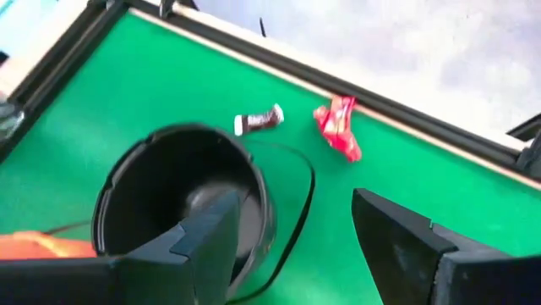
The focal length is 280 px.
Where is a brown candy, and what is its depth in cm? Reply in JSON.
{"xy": [258, 120], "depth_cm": 41.1}
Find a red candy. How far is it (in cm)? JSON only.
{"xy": [338, 127], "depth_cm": 35.7}
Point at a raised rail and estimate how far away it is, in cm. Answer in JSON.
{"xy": [406, 110], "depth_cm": 37.0}
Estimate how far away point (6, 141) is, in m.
0.484
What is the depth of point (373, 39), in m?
1.431
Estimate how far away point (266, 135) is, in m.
0.409
